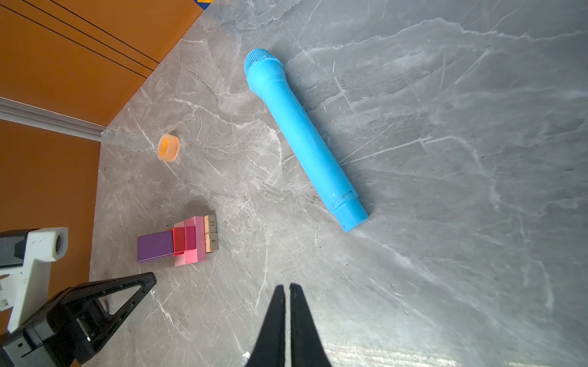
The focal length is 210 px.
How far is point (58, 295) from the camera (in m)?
0.232
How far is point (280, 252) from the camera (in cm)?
24.6
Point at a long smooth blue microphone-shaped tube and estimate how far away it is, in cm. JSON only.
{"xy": [264, 68], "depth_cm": 24.2}
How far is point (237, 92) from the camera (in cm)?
33.4
